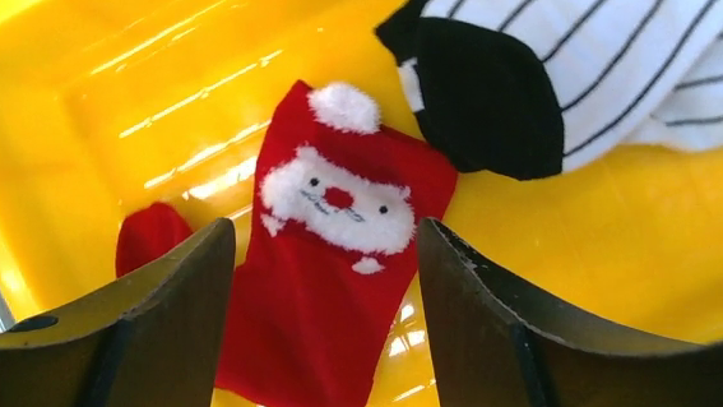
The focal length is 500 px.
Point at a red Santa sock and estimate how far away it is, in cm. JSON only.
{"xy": [325, 296], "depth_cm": 19.9}
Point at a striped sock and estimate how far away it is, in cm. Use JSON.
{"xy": [606, 28], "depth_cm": 17.5}
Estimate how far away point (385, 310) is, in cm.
20.7
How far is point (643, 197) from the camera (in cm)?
20.7
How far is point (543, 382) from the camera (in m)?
0.062
